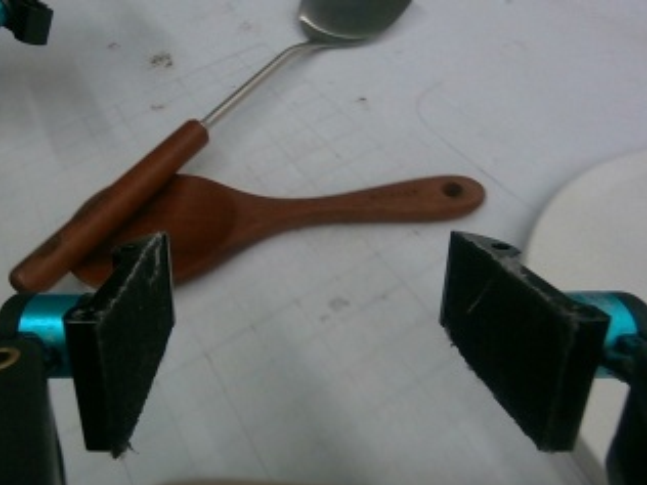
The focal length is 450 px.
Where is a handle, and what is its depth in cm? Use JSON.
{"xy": [109, 209], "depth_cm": 22.0}
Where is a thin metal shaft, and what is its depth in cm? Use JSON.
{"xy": [302, 46], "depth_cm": 31.9}
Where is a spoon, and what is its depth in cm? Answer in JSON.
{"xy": [342, 23], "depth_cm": 32.4}
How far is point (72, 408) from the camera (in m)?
0.19
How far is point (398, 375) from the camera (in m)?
0.18
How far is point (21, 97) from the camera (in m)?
0.33
